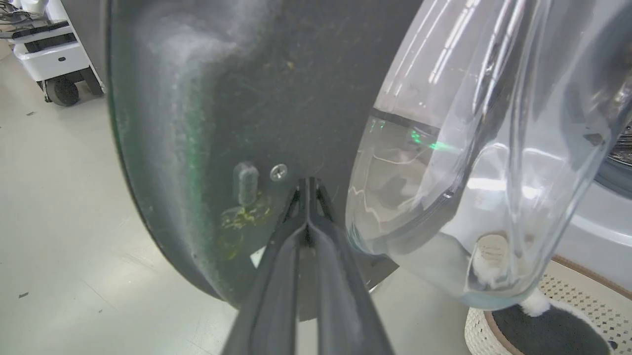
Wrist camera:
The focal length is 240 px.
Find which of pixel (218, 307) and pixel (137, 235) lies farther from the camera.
pixel (137, 235)
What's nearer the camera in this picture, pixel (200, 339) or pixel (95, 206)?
pixel (200, 339)
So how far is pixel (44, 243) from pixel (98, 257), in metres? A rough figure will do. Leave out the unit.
0.20
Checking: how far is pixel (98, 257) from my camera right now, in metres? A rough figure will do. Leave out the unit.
0.67
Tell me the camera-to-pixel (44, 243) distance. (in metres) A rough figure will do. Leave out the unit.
0.68
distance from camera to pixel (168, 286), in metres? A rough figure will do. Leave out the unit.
0.61
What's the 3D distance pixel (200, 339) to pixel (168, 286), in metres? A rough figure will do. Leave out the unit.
0.17
